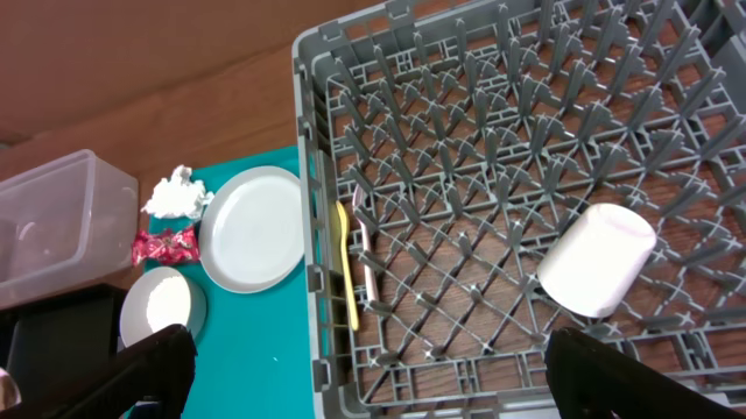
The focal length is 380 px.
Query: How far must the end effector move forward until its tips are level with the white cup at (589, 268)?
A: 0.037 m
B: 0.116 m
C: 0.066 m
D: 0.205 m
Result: D
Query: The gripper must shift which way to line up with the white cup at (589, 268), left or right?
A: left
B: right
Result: B
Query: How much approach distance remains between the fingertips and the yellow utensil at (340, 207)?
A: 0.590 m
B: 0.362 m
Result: B
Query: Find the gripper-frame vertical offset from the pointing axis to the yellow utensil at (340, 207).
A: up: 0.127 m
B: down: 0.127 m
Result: B
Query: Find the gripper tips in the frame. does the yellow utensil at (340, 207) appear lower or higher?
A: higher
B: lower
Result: A
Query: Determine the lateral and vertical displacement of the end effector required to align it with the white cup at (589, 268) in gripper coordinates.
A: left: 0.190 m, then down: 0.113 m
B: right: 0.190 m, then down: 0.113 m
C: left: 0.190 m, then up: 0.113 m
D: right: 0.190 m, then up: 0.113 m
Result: B
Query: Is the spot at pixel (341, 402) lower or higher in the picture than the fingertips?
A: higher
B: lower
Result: B
